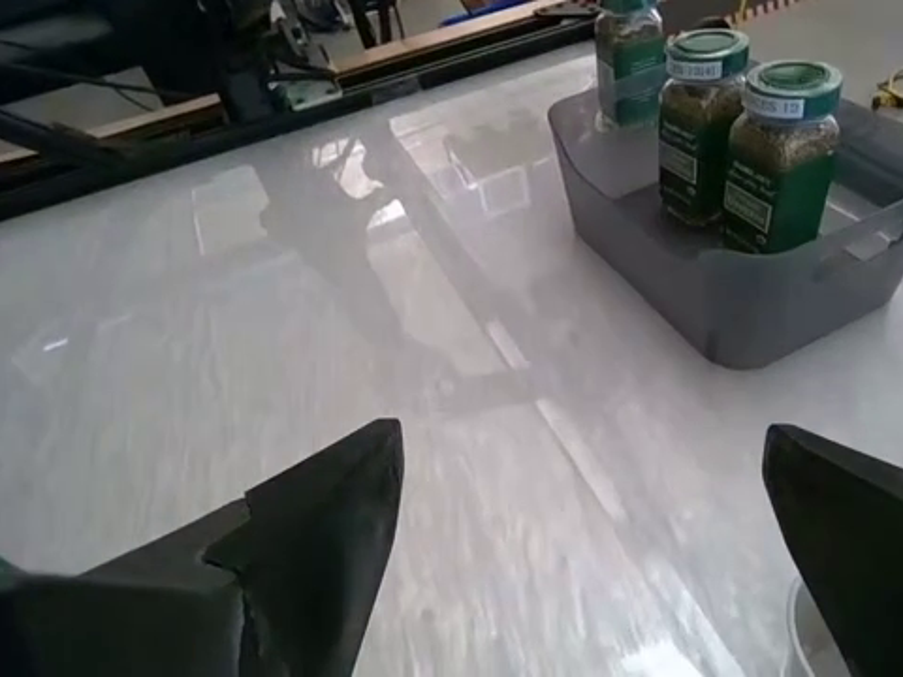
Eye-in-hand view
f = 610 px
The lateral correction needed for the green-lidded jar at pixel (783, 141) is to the right.
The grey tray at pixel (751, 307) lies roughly 0.196 m from the fingertips.
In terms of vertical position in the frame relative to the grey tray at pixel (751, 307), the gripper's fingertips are further down.
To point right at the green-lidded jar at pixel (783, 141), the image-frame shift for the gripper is up.
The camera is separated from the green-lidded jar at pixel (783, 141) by 0.300 m.
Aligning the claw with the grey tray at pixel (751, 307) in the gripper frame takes 0.092 m right and 0.027 m down.
